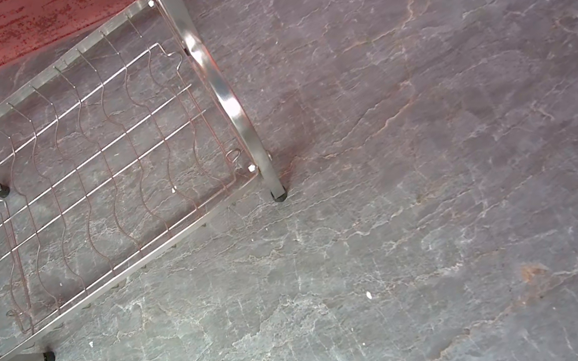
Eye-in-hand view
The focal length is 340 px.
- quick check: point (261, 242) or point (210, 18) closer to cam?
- Point (261, 242)
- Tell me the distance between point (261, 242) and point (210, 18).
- 29.5 centimetres
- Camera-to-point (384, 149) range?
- 36.4 centimetres
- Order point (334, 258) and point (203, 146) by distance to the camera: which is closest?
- Point (334, 258)
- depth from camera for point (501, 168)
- 34.2 centimetres
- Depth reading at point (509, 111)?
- 36.0 centimetres
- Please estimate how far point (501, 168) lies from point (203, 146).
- 30.1 centimetres
